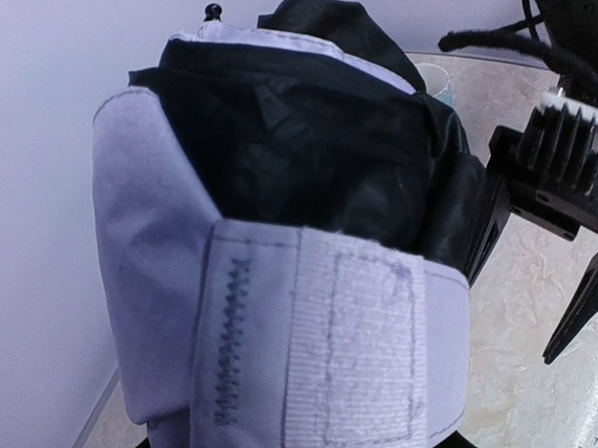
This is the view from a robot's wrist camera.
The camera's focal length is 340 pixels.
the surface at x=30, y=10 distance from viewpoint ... 28.3 cm
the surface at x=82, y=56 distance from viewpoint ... 36.4 cm
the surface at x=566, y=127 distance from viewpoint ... 9.0 cm
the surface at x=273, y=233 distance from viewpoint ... 4.7 cm
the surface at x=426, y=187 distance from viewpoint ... 6.8 cm
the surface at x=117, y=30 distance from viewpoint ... 38.8 cm
